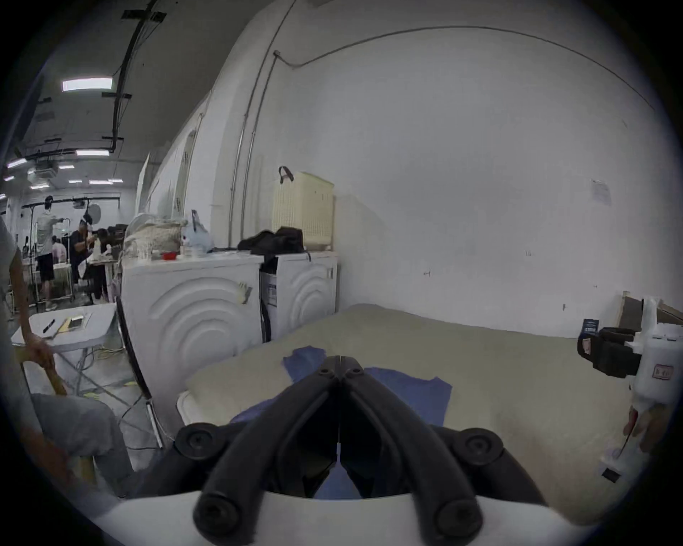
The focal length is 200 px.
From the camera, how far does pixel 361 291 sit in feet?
4.745

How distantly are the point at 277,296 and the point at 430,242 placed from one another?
938 millimetres

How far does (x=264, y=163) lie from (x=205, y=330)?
5.421 feet

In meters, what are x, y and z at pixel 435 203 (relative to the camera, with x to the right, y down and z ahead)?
(0.586, -0.431, 1.127)

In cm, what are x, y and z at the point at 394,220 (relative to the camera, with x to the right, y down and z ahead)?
(34.6, -34.9, 127.9)

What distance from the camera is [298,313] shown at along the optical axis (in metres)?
1.073

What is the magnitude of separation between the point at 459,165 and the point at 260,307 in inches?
54.29

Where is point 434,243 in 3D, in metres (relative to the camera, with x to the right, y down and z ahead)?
(0.575, -0.183, 1.159)

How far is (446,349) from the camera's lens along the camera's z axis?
746 millimetres

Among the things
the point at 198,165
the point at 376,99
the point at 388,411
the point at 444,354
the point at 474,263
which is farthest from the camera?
the point at 198,165

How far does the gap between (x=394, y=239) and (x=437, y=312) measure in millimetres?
550

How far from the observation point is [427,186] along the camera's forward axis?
3.738 feet

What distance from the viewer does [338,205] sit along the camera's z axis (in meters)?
1.474

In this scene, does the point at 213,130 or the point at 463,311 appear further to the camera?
the point at 213,130

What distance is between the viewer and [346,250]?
58.27 inches

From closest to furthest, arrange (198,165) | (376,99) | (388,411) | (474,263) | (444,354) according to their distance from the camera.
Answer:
(388,411) < (444,354) < (474,263) < (376,99) < (198,165)

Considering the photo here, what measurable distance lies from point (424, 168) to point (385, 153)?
300 mm

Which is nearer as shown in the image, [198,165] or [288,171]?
[288,171]

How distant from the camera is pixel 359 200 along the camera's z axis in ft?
4.560

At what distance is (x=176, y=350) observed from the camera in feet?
1.658

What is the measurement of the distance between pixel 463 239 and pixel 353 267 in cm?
77.5

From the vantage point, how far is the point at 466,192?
3.346 ft

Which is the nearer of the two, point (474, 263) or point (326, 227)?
point (474, 263)
